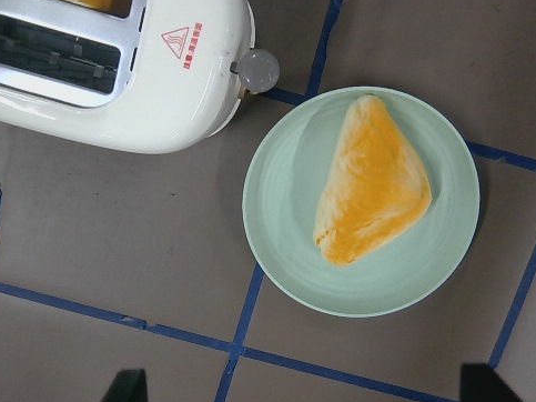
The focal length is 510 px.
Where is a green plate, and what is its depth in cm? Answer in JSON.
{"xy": [287, 171], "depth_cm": 44.4}
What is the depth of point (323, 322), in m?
0.48
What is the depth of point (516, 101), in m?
0.43
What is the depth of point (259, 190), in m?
0.44
